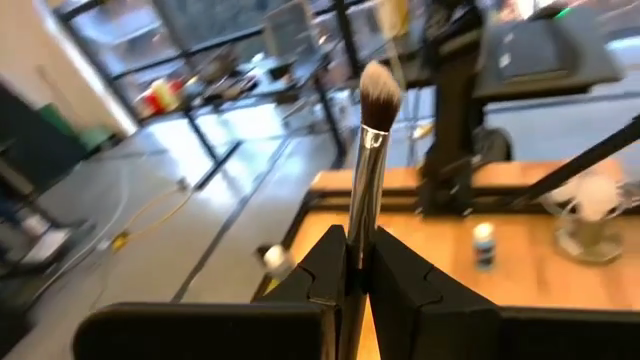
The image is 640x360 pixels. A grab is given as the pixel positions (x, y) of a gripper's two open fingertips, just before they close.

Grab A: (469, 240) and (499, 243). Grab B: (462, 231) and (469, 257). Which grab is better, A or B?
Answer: A

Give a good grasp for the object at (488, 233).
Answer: [[471, 243], [496, 240]]

